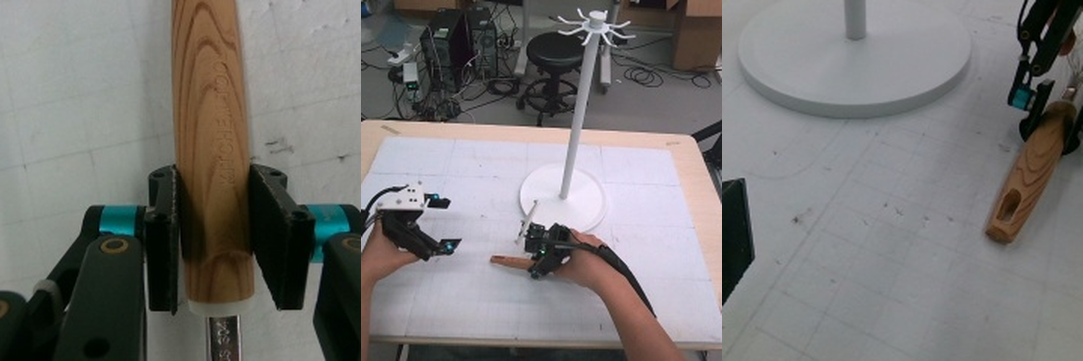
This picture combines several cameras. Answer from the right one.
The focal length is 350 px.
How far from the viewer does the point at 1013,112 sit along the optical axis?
0.28 m

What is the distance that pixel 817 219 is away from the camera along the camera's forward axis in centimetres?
20.2

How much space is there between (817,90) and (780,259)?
141 mm

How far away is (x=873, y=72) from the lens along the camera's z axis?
28.9cm

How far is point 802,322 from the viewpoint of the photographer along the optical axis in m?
0.16

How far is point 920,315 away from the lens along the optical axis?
0.17 m

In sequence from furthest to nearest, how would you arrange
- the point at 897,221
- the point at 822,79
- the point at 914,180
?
the point at 822,79, the point at 914,180, the point at 897,221

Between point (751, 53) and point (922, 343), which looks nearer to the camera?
point (922, 343)

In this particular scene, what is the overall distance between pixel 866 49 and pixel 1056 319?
0.25 m

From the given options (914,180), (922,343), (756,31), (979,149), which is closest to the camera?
(922,343)

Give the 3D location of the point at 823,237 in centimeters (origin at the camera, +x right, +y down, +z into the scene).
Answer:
(-4.3, 3.2, 19.4)

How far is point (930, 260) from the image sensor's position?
190 millimetres

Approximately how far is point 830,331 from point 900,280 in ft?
0.14

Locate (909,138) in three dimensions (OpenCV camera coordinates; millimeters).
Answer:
(4, -31, 256)

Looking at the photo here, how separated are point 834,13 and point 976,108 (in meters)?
0.18

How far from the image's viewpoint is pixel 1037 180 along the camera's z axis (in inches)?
8.31

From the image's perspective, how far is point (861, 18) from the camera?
0.30m

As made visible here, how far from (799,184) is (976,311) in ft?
0.41

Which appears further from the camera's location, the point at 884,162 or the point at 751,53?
the point at 751,53

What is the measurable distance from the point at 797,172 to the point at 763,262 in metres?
0.07

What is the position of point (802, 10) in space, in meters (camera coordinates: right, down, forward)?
(-0.102, -0.174, 0.353)

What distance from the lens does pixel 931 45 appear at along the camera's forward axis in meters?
0.32

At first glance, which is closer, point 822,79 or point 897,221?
point 897,221
